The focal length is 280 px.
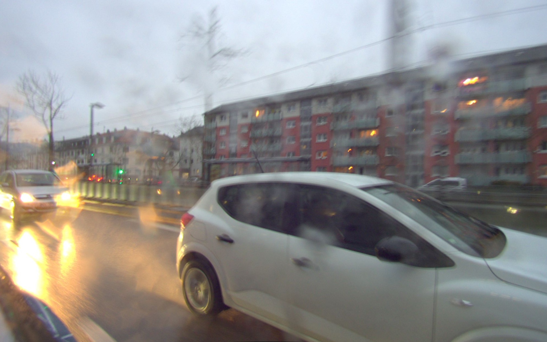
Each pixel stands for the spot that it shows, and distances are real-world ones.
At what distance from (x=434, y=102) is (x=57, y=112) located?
39.2 meters

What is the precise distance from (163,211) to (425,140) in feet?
119

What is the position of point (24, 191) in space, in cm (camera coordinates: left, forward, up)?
(864, 1005, -74)

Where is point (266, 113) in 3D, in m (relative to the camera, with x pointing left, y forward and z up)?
(0.50, 51.22, 9.87)

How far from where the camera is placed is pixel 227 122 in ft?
185

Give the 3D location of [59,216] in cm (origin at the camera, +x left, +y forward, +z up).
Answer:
(753, 1019, -161)

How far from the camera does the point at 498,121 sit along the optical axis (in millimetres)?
37037

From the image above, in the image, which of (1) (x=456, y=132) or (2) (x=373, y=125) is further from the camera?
(2) (x=373, y=125)

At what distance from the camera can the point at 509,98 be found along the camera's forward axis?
3280 cm

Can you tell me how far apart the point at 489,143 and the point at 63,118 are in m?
41.4

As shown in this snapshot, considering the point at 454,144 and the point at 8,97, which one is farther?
the point at 454,144

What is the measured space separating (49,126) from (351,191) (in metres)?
20.8

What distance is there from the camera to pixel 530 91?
1215 inches

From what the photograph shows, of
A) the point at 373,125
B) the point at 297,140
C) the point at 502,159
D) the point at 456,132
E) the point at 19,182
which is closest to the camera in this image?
the point at 19,182

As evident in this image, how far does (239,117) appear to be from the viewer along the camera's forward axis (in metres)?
54.5

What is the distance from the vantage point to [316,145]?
45.3 metres

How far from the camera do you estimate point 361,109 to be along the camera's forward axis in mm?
41909

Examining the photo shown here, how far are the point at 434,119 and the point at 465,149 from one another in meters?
4.99

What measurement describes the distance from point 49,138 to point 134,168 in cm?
6562

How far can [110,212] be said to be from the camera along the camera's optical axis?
34.4 ft

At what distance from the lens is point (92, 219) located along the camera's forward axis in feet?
29.5

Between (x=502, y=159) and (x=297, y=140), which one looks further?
(x=297, y=140)

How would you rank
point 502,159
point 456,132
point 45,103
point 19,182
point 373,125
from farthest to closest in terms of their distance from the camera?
point 373,125, point 456,132, point 502,159, point 45,103, point 19,182
